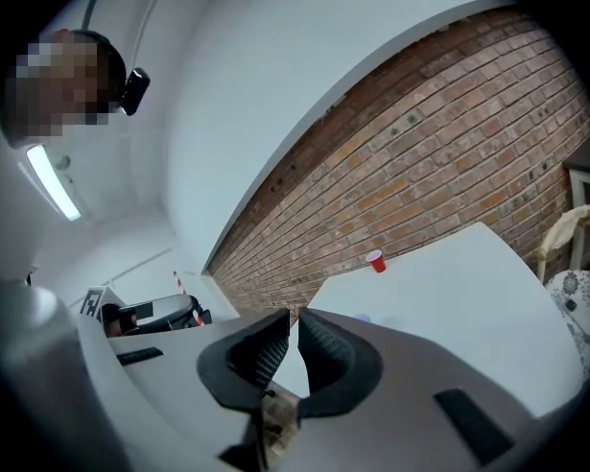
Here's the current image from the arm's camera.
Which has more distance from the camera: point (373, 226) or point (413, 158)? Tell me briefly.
For point (413, 158) versus point (373, 226), the deeper object is point (373, 226).

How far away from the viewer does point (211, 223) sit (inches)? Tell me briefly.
Along the camera's viewing axis, point (211, 223) is 49.1 inches out.

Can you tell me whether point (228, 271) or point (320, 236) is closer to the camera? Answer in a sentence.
Measured from the camera, the closer of point (228, 271) and point (320, 236) is point (320, 236).

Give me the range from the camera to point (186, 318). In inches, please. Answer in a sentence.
From the look of it, point (186, 318) is 5.7 inches from the camera.

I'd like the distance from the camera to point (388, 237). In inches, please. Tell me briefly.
The z-distance from the camera to point (388, 237) is 24.2 inches.

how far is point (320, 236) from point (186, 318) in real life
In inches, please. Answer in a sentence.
The vector from point (186, 318) to point (320, 236) has a length of 29.4 inches.

